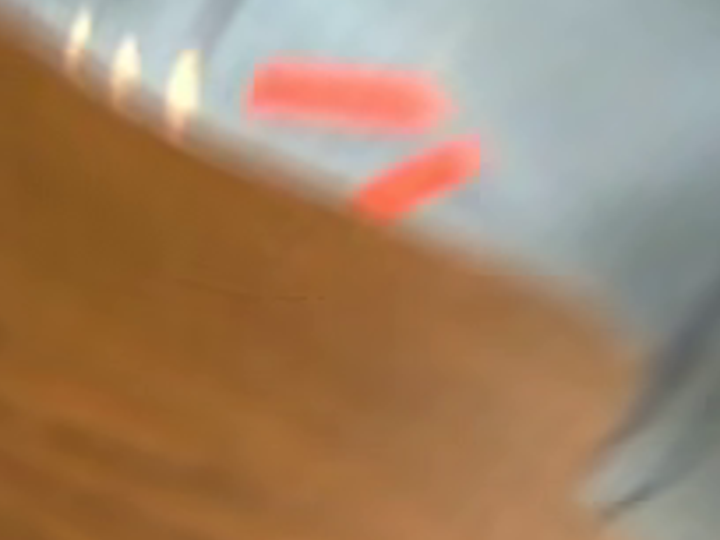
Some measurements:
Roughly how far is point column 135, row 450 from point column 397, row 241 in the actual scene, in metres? 0.096
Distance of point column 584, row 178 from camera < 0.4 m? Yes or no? yes
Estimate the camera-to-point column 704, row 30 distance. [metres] 0.176
